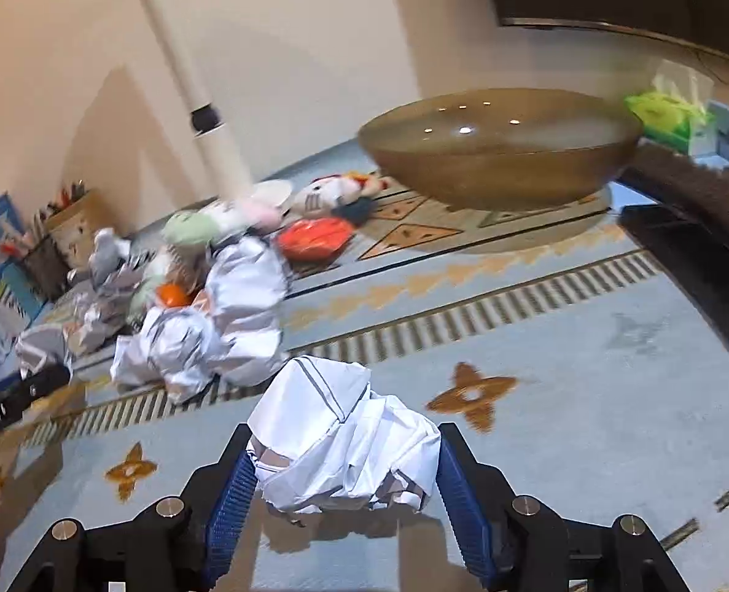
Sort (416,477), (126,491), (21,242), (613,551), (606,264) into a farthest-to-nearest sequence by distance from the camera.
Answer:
1. (21,242)
2. (606,264)
3. (126,491)
4. (416,477)
5. (613,551)

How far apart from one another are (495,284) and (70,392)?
1.172ft

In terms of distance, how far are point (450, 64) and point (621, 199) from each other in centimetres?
30.2

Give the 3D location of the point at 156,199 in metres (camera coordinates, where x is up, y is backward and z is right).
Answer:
(0.151, -0.494, -0.307)

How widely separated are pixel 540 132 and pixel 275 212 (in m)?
0.307

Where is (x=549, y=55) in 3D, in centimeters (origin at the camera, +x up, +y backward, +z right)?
(36.5, -43.3, 27.7)

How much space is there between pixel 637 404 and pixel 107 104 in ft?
2.085

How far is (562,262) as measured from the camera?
23.0 cm

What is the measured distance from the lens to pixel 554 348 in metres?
0.177

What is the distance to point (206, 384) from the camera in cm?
20.9

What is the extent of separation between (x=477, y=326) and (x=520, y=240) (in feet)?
0.315

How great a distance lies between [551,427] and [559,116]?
1.197 ft

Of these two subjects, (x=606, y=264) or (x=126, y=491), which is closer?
(x=126, y=491)

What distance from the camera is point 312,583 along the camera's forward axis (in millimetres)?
115

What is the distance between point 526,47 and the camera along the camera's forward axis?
0.426 meters

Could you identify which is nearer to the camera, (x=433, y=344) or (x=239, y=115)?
(x=433, y=344)

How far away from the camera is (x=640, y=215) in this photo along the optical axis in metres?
0.233

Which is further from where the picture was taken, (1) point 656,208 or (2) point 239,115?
(2) point 239,115

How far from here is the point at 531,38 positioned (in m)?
0.418

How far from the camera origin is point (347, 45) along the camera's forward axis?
0.415 metres

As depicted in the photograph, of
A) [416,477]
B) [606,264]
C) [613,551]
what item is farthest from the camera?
[606,264]

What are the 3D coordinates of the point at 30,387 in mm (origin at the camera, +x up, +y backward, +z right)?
(-50, -159, -203)

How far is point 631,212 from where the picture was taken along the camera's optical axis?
0.239 meters
